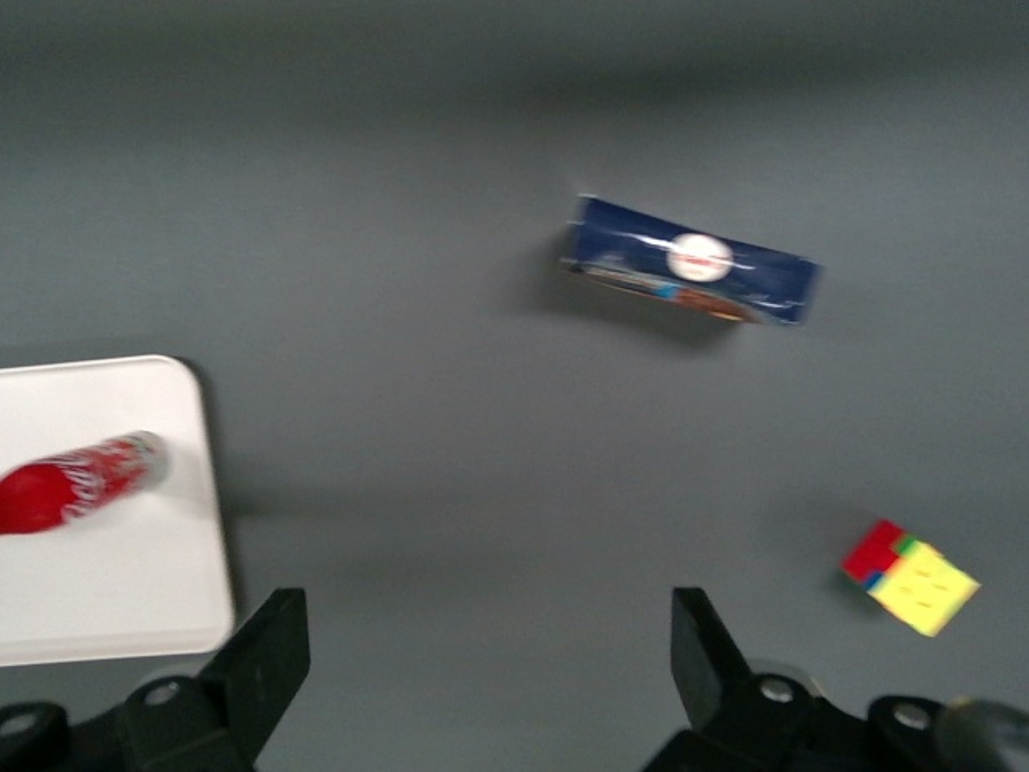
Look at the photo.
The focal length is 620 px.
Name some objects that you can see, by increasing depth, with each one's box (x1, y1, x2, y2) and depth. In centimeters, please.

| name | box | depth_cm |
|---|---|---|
| blue snack package | [564, 196, 822, 325] | 38.3 |
| red bottle | [0, 431, 167, 534] | 42.1 |
| colorful toy cube | [842, 519, 979, 637] | 47.4 |
| white tray | [0, 355, 233, 666] | 55.0 |

